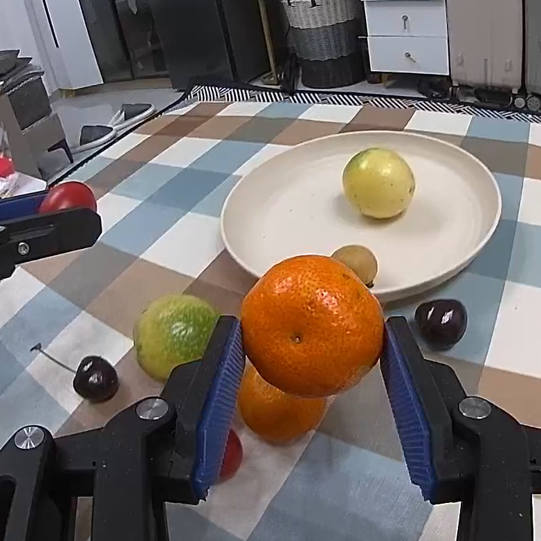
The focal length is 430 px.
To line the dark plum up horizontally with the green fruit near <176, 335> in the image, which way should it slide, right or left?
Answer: Left
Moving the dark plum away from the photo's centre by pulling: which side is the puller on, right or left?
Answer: Right
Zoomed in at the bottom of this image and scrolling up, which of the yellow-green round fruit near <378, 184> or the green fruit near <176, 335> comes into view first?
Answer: The green fruit
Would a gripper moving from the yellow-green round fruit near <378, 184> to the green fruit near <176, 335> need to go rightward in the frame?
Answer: No
